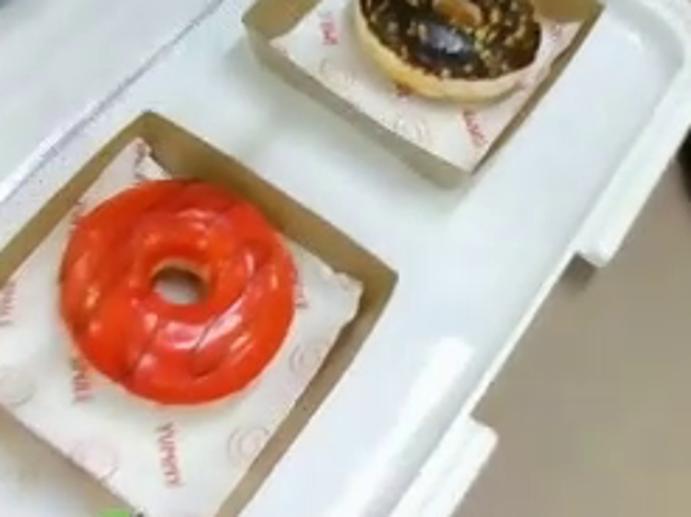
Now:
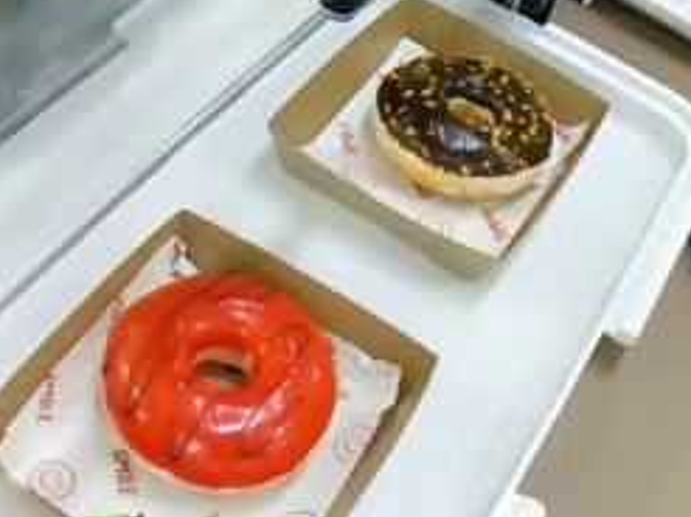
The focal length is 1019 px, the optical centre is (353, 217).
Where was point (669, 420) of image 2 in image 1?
[637, 344]
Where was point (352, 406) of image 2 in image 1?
[311, 318]
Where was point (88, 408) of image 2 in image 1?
[46, 314]
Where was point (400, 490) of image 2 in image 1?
[354, 407]
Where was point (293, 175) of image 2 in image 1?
[268, 69]
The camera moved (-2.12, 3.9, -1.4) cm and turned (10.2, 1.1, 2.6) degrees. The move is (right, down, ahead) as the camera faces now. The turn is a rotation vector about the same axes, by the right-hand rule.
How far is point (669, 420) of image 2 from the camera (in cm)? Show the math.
Match in image 1: (637, 344)
Lens distortion: too large to triangulate
Estimated depth ≈ 46.4 cm
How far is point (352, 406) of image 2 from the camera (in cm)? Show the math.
Match in image 1: (311, 318)
Lens distortion: small
Corrected for the turn = (311, 318) rotated by (-10.2, -1.1, -2.6) degrees = (299, 509)
Disparity in y = 509 - 406 = 103 px
Pixels from centre = 509 - 217 = 292 px
Depth = (focal length · move down - pixels from centre · move ahead) / disparity = (1019 · 3.9 - 292 · (-1.4)) / 103 = (3974.1 - (-408.8)) / 103 = 4382.9 / 103 = 42.6 cm
